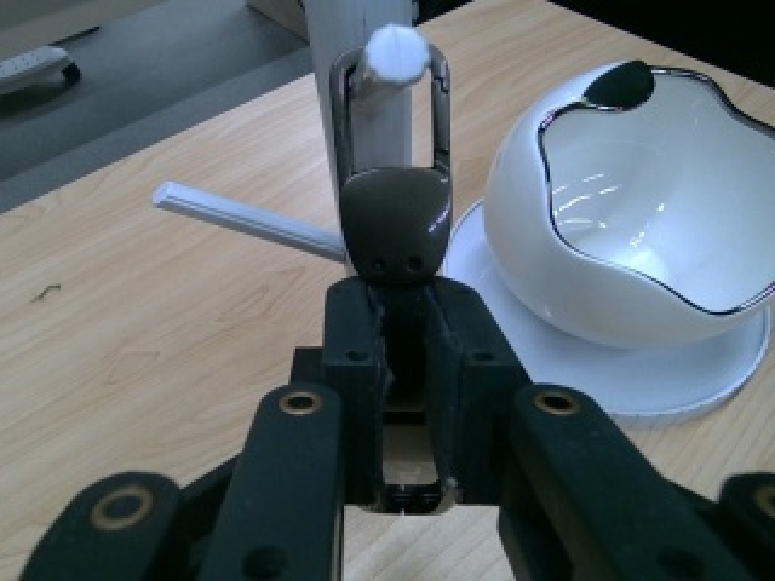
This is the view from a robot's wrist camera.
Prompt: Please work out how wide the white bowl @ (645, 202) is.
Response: It measures about 12.1 centimeters.

